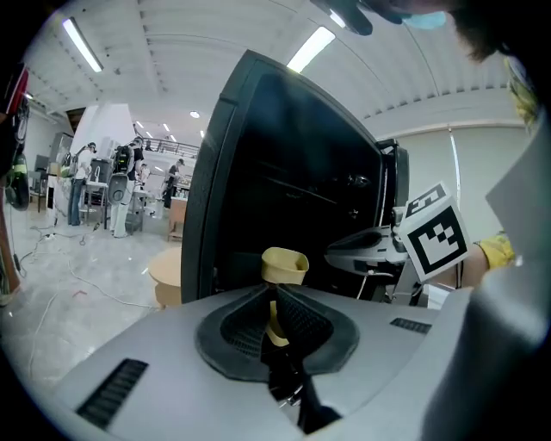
Along the camera's viewing axis, pixel (382, 144) is 229 mm out.
Pixel (227, 158) appears at a camera distance of 117 mm.
Of pixel (283, 293) and pixel (392, 232), the camera is farther from pixel (392, 232).
